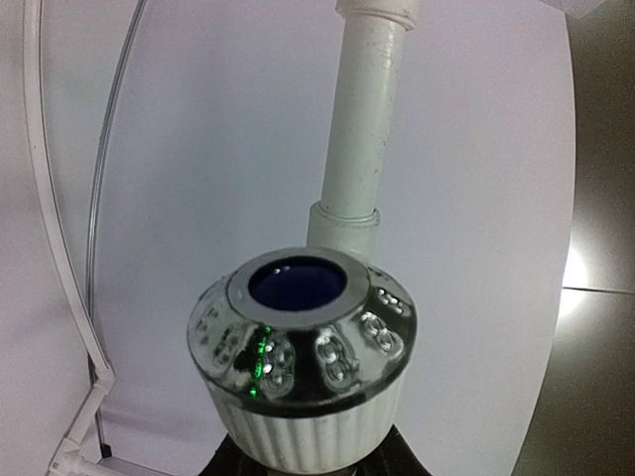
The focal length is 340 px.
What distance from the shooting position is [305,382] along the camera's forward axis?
5.3 cm

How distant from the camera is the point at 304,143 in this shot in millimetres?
562

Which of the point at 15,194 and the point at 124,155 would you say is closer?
the point at 15,194

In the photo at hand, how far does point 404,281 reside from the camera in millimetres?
577

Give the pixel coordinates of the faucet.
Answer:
[309,347]

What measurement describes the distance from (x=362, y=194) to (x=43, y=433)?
0.59 meters

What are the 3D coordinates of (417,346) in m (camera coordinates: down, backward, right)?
(0.196, -0.581, 0.195)

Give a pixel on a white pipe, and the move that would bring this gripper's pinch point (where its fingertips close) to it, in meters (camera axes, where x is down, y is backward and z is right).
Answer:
(362, 130), offset (-0.091, -0.028, 0.017)

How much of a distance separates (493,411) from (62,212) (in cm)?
88.1

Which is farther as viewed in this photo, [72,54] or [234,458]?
[72,54]

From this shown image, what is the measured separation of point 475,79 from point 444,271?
0.38 m

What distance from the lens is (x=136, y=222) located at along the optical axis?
0.56m

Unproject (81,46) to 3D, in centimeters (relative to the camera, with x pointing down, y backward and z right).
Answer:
(-29.5, -38.4, -34.9)

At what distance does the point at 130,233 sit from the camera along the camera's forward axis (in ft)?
1.83

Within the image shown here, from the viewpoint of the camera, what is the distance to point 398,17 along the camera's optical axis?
0.10m

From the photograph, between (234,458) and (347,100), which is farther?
(347,100)

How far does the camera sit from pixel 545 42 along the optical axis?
0.56 m

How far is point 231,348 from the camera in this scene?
0.194ft

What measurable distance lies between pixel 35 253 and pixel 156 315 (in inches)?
9.98
